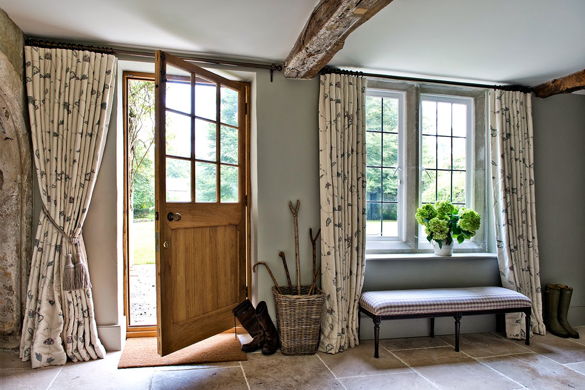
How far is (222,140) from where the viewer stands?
331cm

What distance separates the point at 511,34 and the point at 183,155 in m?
2.58

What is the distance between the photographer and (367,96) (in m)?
3.96

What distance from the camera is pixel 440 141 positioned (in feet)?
13.6

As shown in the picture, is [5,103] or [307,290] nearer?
[5,103]

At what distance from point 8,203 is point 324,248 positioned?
2418 millimetres

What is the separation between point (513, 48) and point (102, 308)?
12.7 ft

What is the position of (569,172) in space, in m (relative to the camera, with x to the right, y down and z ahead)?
(2.89, -0.23, 4.14)

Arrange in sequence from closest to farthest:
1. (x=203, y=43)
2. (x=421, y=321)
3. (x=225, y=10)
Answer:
(x=225, y=10) < (x=203, y=43) < (x=421, y=321)

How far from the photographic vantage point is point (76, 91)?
3.02 m

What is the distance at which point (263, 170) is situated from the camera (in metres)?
3.44

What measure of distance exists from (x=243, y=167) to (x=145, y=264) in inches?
93.7

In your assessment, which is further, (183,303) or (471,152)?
(471,152)

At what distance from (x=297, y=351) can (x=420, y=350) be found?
104 cm

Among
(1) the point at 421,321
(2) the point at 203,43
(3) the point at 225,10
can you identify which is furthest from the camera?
(1) the point at 421,321

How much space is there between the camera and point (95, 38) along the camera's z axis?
9.96 ft

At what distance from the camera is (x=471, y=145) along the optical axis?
4.22m

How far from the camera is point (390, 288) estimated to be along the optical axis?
3697mm

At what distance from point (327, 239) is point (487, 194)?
1901mm

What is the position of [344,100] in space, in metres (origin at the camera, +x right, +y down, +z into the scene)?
(0.46, -0.83, 3.49)

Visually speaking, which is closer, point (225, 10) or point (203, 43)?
point (225, 10)

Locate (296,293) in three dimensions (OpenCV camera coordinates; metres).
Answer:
(0.03, 0.84, 3.42)

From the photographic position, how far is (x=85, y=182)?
3.03 meters
